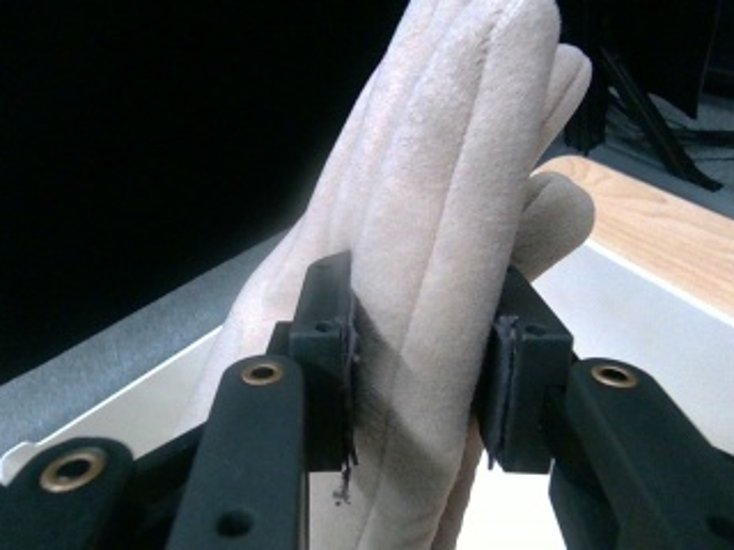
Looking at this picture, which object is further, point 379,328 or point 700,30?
point 700,30

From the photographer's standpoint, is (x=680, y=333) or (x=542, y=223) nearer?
(x=542, y=223)

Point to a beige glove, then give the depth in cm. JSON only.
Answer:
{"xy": [436, 230], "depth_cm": 8.2}

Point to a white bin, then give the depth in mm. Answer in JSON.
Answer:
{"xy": [680, 344], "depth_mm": 212}

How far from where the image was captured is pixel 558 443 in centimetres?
7.4

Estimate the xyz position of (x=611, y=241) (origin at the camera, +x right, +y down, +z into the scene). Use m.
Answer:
(0.204, -0.028, 0.417)

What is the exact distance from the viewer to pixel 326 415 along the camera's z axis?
79 mm

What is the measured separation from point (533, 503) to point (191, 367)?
21.1 cm

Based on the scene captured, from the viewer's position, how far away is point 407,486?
95mm

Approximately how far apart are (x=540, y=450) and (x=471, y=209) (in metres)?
0.04

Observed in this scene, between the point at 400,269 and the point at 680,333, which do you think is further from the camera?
the point at 680,333

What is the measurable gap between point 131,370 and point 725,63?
1.74m

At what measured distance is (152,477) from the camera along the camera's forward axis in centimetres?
6.3

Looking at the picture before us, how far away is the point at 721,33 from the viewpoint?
120.2 cm

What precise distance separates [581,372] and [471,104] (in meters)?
0.04

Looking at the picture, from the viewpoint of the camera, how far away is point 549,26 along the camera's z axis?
0.249ft

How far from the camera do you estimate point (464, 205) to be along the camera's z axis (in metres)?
0.08

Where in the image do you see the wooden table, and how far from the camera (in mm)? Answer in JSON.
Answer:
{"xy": [725, 244], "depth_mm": 384}

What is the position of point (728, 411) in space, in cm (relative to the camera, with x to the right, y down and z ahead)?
(15.2, 5.8, 21.1)

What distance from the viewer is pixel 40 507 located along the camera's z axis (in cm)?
5.0
